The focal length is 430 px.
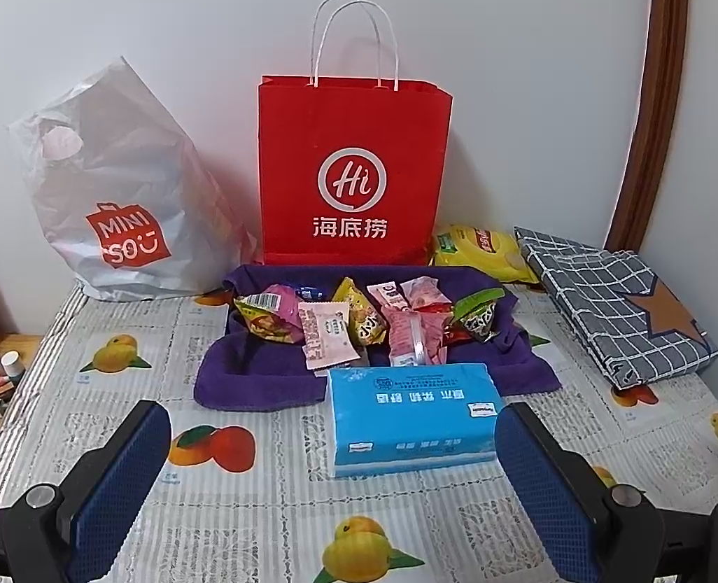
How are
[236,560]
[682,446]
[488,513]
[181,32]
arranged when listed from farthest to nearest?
[181,32], [682,446], [488,513], [236,560]

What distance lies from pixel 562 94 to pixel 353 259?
45.9 centimetres

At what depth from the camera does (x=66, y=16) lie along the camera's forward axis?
41.8 centimetres

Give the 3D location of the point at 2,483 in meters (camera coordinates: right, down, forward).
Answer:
(-0.334, 0.185, 0.271)

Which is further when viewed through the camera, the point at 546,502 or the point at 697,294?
the point at 697,294

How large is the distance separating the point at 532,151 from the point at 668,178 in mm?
295

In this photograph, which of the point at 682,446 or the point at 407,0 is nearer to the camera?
the point at 682,446

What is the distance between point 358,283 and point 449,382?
0.243 meters

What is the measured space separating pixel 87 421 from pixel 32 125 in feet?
1.070

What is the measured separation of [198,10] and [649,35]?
0.774 meters

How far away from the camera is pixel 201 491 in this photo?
32.3 centimetres

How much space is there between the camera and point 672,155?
619 millimetres

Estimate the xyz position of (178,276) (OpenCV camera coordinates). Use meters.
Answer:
(-0.231, -0.019, 0.517)

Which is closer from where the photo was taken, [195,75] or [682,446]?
[682,446]

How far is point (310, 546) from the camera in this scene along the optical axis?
294 millimetres

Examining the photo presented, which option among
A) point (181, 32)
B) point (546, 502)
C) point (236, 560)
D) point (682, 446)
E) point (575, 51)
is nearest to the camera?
point (546, 502)

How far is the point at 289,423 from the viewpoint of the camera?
0.399 meters

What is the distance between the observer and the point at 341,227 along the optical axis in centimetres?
55.6

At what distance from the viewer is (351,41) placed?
531mm

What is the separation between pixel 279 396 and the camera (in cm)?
40.0

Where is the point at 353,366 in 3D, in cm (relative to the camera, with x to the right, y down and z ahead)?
(-0.5, 7.5, 42.6)

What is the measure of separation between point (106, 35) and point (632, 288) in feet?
3.026

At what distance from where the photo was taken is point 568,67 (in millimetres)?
587
